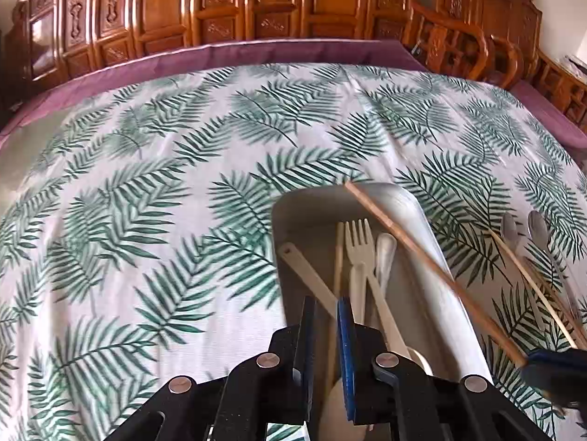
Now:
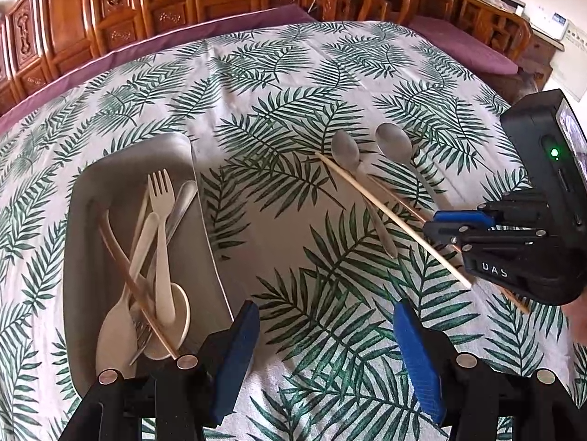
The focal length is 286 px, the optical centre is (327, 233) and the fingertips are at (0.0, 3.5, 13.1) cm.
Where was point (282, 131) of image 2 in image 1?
[456, 199]
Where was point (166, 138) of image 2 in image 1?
[389, 190]
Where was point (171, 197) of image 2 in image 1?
[371, 250]
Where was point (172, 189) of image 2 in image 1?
[372, 242]
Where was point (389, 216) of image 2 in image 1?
[539, 296]
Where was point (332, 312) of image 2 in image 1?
[507, 372]
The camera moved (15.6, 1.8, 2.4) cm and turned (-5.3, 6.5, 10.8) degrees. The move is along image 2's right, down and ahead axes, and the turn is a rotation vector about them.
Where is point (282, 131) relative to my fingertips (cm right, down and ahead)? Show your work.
In image 1: (456, 199)
Lens distortion: too large to triangulate
Depth ≈ 30.4 cm
Right of the camera ≈ -5.0 cm
Down from the camera ≈ -11.5 cm
Offset = (right, down, depth) − fingertips = (-5.0, -11.5, 30.4) − (0.0, 3.5, 13.1) = (-5.0, -15.0, 17.3) cm
If I closed now, would that point be between the fingertips? no
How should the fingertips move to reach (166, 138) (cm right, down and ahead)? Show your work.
In image 1: (389, 190)
Lens distortion: too large to triangulate
Depth ≈ 21.3 cm
Right of the camera ≈ -14.2 cm
Down from the camera ≈ -8.4 cm
Offset = (right, down, depth) − fingertips = (-14.2, -8.4, 21.3) − (0.0, 3.5, 13.1) = (-14.2, -11.9, 8.2) cm
If I closed now, would that point be between the fingertips? no
